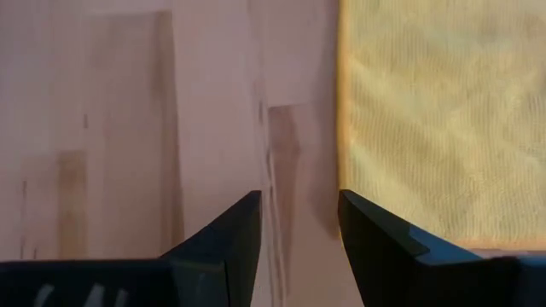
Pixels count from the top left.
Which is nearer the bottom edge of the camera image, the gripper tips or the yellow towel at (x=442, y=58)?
the gripper tips
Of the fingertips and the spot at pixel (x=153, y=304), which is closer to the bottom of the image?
the spot at pixel (x=153, y=304)
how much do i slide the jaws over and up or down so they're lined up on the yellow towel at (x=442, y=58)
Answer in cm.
right: 7.8, up: 5.2
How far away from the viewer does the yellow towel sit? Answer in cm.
14.6
